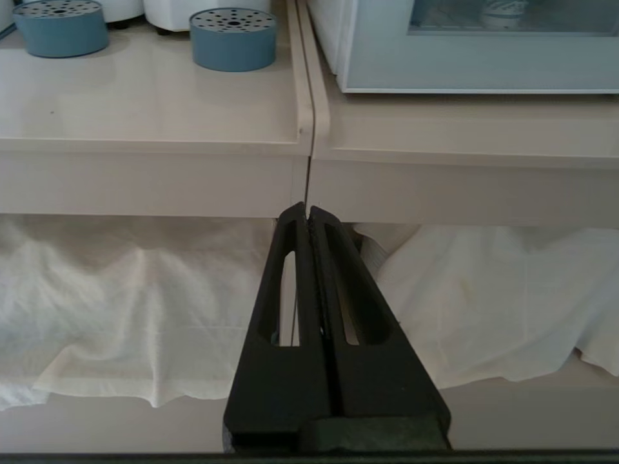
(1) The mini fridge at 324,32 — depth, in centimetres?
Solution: About 57.5 cm from the camera.
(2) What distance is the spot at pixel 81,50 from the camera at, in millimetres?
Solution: Its depth is about 561 mm.
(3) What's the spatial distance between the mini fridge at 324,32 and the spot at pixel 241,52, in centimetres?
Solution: My estimate is 12.0 cm.
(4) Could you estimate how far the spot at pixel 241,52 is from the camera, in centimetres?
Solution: The camera is 53.8 cm from the spot at pixel 241,52.
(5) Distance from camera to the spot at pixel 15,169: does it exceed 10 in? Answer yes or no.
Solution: Yes
